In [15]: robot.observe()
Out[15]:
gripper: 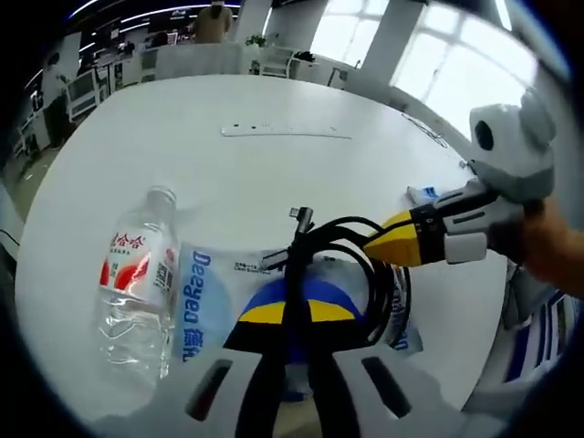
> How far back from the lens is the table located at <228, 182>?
8.8 inches
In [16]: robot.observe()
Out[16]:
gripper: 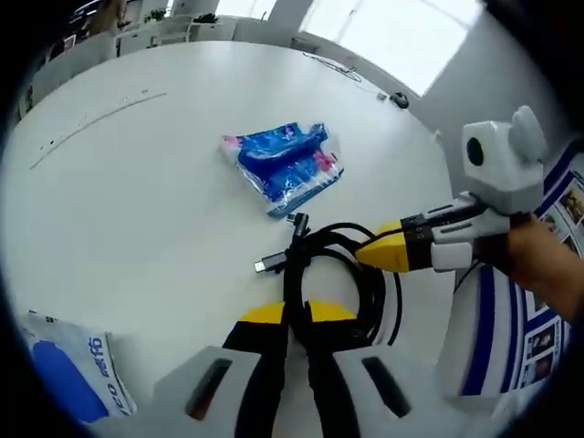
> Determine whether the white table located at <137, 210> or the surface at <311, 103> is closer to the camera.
The white table located at <137, 210>
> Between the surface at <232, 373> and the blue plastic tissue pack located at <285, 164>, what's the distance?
7.1 inches
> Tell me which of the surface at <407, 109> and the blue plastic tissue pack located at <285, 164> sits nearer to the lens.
The blue plastic tissue pack located at <285, 164>
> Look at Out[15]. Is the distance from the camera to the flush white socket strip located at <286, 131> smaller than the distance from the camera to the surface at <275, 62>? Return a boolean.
True
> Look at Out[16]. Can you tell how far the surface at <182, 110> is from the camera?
8.1 inches
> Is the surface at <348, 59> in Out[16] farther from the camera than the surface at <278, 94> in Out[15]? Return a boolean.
True
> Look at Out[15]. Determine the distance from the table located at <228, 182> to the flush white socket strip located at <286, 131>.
7.3 inches
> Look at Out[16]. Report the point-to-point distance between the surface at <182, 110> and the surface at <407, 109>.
83.0 inches
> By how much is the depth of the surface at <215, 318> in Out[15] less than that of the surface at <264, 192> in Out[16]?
1.6 inches
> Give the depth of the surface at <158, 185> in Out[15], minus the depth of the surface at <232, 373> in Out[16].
5.7 inches
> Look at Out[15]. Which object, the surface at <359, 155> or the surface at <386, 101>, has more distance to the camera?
The surface at <386, 101>
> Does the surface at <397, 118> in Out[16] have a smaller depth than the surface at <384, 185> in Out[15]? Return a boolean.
False
